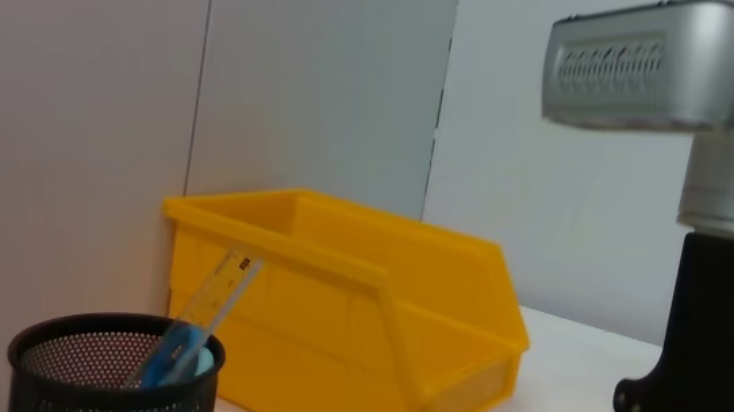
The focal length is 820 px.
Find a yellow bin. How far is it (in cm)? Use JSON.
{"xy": [352, 315], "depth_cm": 46.4}
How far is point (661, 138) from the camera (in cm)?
82.0
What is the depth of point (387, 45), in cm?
77.0
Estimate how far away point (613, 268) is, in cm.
84.4
